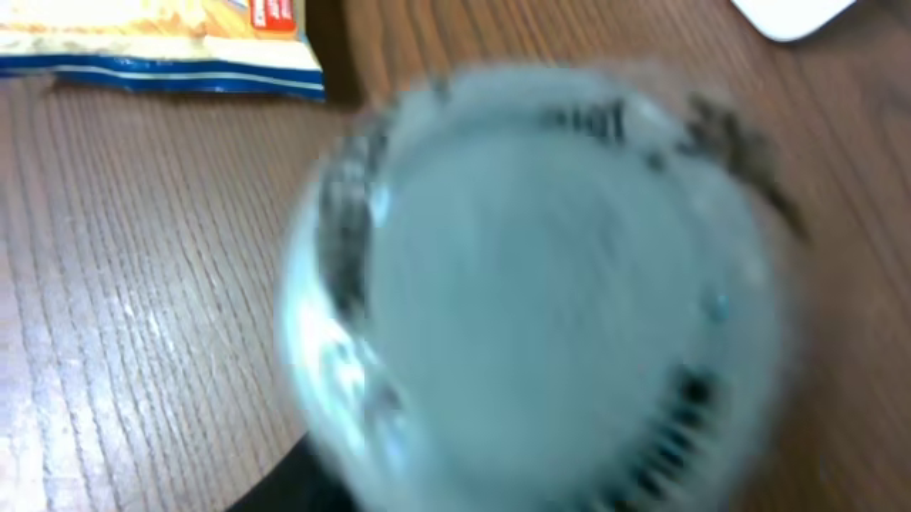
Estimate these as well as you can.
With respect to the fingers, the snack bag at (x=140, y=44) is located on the left.
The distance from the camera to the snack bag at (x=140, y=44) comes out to 173 mm.
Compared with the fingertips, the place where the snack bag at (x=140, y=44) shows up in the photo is higher.
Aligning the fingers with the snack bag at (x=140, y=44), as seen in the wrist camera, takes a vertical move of 71 mm up.
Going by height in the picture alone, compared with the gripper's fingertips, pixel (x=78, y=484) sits lower.
